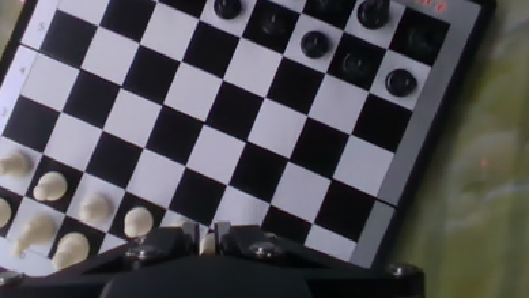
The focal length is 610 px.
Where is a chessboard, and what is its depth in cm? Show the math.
Pixel: (238, 56)
Edges: (11, 38), (409, 206)
Size in pixels = √((409 − 11)² + (206 − 38)²) = 432 px
Physical size ≈ 20.8 cm
Distance = focal length × physical size / size in pixels = 610 × 20.8 / 432 = 29.4 cm
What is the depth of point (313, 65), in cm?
29.5
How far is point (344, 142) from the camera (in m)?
0.29
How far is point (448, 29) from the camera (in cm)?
29.1
